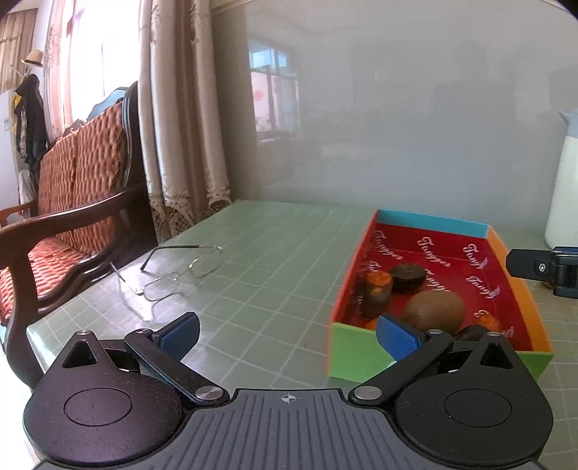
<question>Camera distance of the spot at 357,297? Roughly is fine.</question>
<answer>0.26 m</answer>
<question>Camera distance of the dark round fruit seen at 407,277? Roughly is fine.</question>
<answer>0.26 m</answer>
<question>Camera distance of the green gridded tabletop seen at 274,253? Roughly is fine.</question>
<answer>0.38 m</answer>
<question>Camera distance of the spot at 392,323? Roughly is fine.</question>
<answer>0.12 m</answer>
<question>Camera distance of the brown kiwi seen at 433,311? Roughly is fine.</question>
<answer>0.19 m</answer>
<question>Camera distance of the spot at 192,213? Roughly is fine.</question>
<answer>0.64 m</answer>
